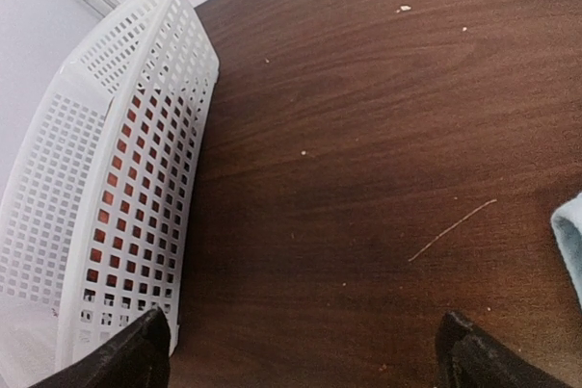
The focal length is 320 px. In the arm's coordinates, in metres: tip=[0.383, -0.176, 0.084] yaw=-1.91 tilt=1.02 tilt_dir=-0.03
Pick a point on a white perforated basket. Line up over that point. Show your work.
White perforated basket: pixel (86, 253)
Going straight down, the gripper lands at: (365, 334)
Offset right in the picture: about -0.103 m
Offset up in the picture: about 0.026 m
Picture right, in the arm's axes = (cos(yaw), sin(yaw)) = (cos(-1.91), sin(-1.91)) = (-0.333, -0.943)
Picture up, in the arm's axes = (-sin(yaw), cos(yaw)) = (0.943, -0.333)
Move = offset right * picture right + offset up * picture up = -0.103 * (-0.333, -0.943) + 0.026 * (0.943, -0.333) = (0.059, 0.088) m
Target = tip + move = (0.383, -0.176) + (0.059, 0.088) = (0.442, -0.088) m
Distance to move = sqrt(0.059^2 + 0.088^2) = 0.106 m
Lined up to begin with (within 0.02 m)? 0.106 >= 0.02, so no
